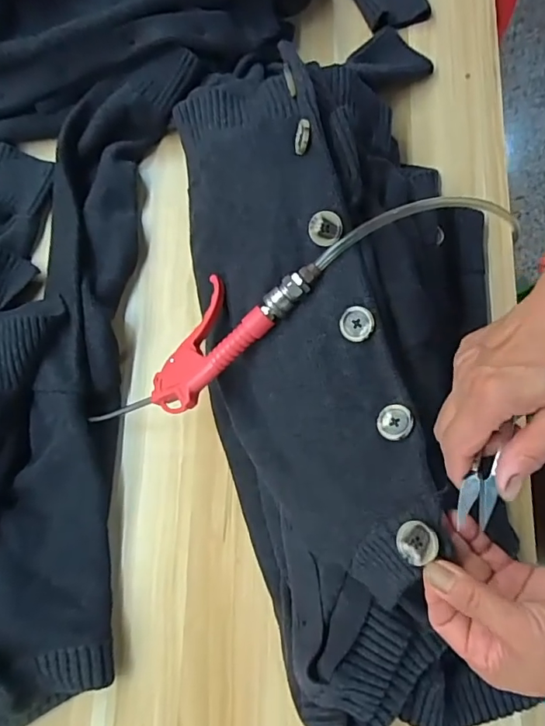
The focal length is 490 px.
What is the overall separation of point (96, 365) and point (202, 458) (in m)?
0.137

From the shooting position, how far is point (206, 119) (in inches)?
18.05

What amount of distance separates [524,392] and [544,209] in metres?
1.265

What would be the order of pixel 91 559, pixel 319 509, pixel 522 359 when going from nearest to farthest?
pixel 522 359, pixel 319 509, pixel 91 559

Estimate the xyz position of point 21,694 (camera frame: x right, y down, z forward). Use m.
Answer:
(-0.215, 0.286, 0.430)

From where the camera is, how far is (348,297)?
37.1 centimetres

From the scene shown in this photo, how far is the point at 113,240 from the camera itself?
52.2cm

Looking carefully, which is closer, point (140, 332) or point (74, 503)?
point (74, 503)

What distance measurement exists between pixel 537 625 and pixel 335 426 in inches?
6.93

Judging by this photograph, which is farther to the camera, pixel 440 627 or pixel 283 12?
pixel 283 12

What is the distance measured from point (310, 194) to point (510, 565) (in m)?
0.304

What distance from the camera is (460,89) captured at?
1.858 ft

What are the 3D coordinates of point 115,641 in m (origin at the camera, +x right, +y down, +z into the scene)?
(-0.146, 0.260, 0.461)

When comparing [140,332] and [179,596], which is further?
[140,332]

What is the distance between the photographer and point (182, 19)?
508 mm

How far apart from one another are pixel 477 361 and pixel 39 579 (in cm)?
42.5

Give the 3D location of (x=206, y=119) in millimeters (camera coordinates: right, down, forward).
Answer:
(-60, -225, 458)

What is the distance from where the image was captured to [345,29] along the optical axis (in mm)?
589

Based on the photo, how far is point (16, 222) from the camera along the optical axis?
21.13 inches

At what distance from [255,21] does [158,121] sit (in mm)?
149

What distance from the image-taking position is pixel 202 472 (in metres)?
0.486

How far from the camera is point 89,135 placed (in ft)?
1.752

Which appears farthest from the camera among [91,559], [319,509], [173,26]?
[173,26]
